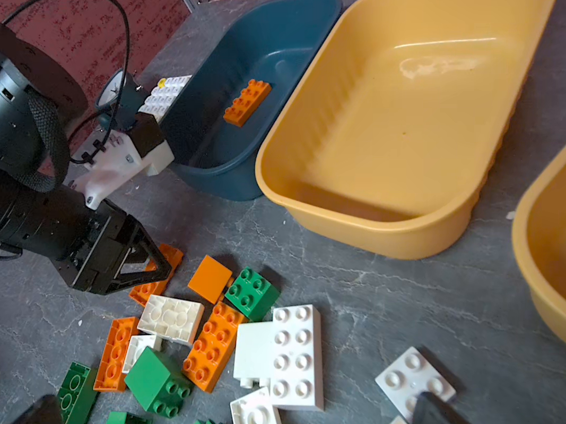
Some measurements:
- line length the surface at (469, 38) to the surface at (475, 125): 9.6 cm.
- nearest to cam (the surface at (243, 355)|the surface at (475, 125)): The surface at (243, 355).
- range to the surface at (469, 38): 36.0 cm.
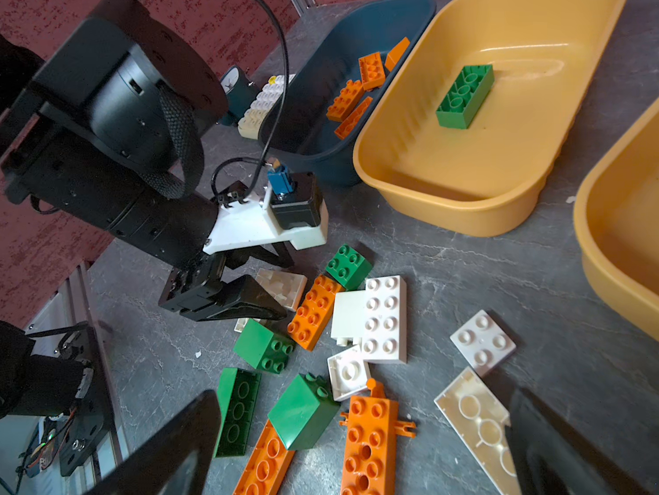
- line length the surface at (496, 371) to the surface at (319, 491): 15.5 cm.
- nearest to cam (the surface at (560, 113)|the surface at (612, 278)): The surface at (612, 278).
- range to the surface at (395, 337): 22.5 cm.
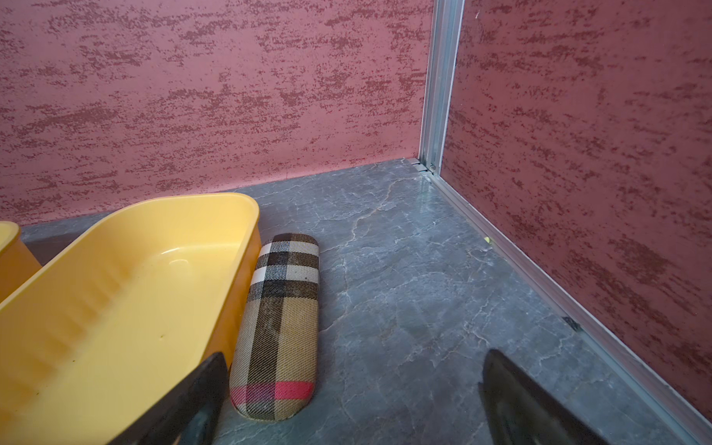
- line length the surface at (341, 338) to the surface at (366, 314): 3.1 cm.
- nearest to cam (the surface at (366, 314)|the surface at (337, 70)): The surface at (366, 314).
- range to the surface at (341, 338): 22.1 cm.
